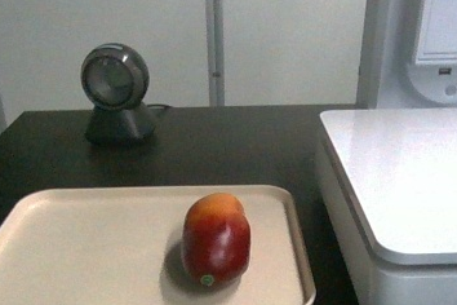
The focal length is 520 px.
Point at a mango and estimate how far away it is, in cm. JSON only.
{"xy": [217, 238], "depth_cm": 42.7}
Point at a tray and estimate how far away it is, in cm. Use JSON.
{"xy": [67, 257], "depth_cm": 49.4}
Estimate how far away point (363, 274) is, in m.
0.39
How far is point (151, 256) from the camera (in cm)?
49.1
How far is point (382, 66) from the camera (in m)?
0.63
